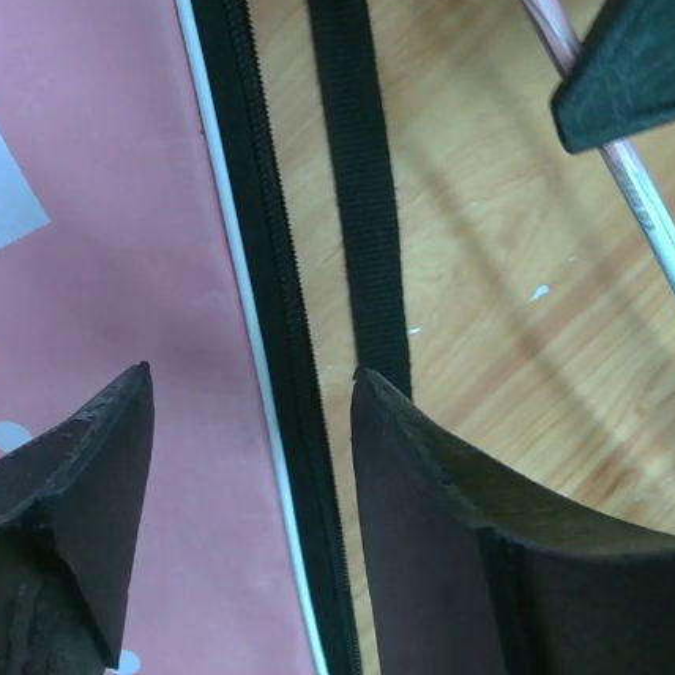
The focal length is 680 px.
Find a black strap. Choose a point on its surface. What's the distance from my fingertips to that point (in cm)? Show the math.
Where the fingertips would meet: at (251, 383), depth: about 14.9 cm
Black strap: at (341, 32), depth: about 20.7 cm
Forward = object depth - fingertip depth = 20.7 - 14.9 = 5.8 cm
Right of the fingertips: about 2.7 cm
Down from the fingertips: about -10.0 cm
Total distance = sqrt(forward^2 + right^2 + down^2) = sqrt(5.8^2 + 2.7^2 + (-10.0)^2) = 11.9 cm
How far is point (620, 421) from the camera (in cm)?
24.7
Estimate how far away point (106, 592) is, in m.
0.099
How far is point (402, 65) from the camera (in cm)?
21.2
